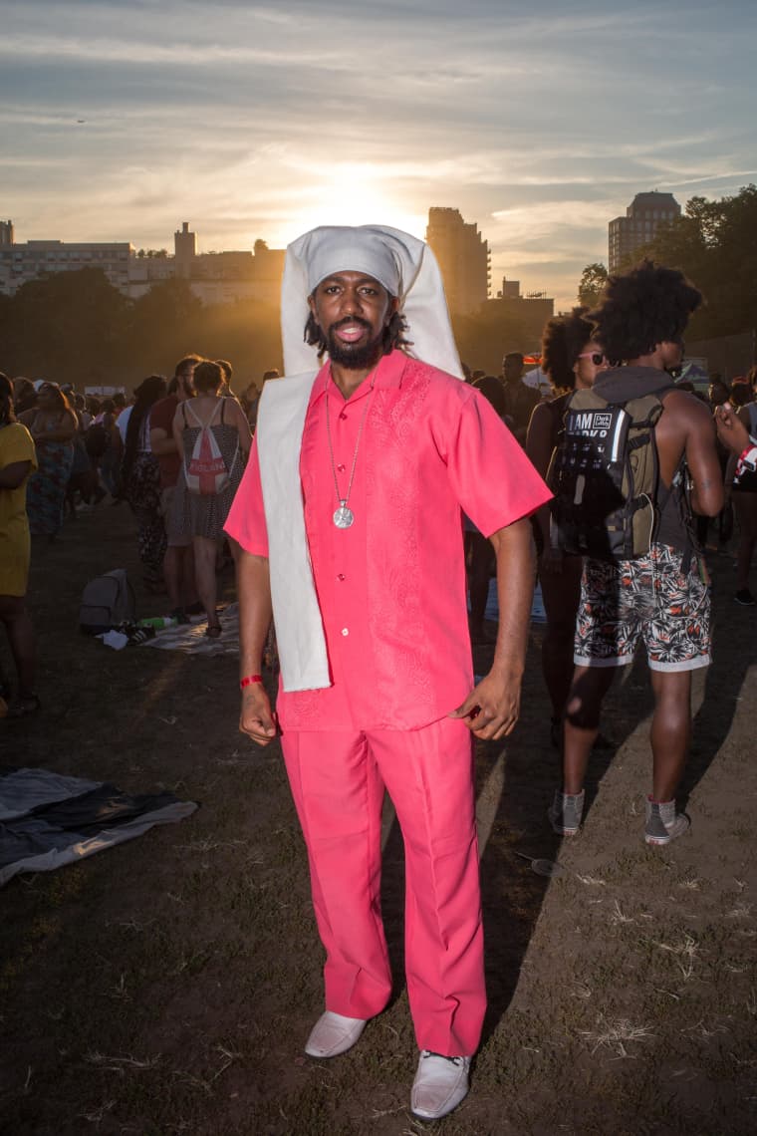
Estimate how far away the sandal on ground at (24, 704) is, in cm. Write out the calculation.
Opposite edges: (3, 710), (40, 707)
Actual size ≈ 22.3 cm
Size in the image = sqrt((40 - 3)^2 + (710 - 707)^2) = 37 px
Focal length ≈ 1150 px
Depth = focal length * actual size / size in the image = 1150 * 22.3 / 37 = 693.1 cm
